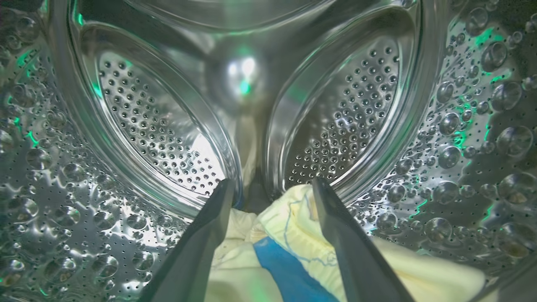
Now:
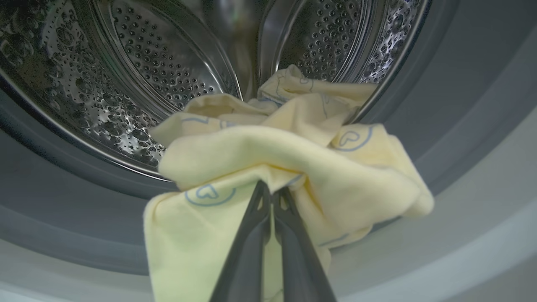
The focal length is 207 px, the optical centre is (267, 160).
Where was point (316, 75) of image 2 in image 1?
[331, 154]
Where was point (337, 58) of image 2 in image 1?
[357, 137]
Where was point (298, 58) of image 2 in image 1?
[311, 135]
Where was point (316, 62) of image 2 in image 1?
[333, 140]
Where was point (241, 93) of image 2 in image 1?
[241, 171]
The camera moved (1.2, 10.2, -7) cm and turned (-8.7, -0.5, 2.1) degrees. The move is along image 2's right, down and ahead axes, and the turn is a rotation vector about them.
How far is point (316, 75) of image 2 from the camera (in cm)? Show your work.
In image 1: (331, 154)
Lens distortion: small
Without the rotation = (331, 154) rotated by (8.7, 0.5, -2.1) degrees = (333, 120)
Shift in y = 120 - 75 = 45 px
Pixels from centre = 120 - 160 = -40 px
Depth = (focal length * move down - pixels from centre * move ahead) / shift = (207 * 10.2 - (-40) * (-7)) / 45 = (2111.4 - 280) / 45 = 1831.4 / 45 = 40.7 cm
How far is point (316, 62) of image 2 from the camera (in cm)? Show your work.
In image 1: (333, 140)
Lens distortion: small
Without the rotation = (333, 140) rotated by (8.7, 0.5, -2.1) degrees = (335, 105)
Shift in y = 105 - 62 = 43 px
Pixels from centre = 105 - 160 = -55 px
Depth = (focal length * move down - pixels from centre * move ahead) / shift = (207 * 10.2 - (-55) * (-7)) / 43 = (2111.4 - 385) / 43 = 1726.4 / 43 = 40.1 cm
